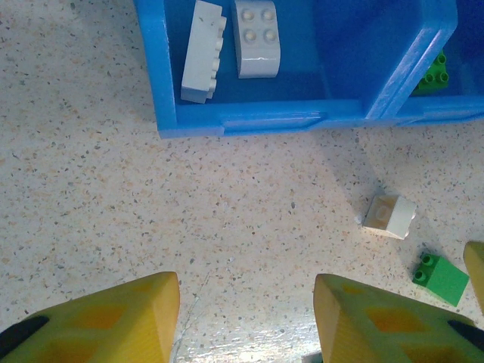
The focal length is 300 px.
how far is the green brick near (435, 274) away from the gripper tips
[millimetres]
About 243 millimetres.
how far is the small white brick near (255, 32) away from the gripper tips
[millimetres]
About 200 millimetres.
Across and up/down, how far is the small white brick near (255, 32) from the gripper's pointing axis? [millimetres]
Right: 6 millimetres, up: 73 millimetres.
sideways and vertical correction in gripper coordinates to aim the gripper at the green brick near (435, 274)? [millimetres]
Right: 169 millimetres, down: 118 millimetres.
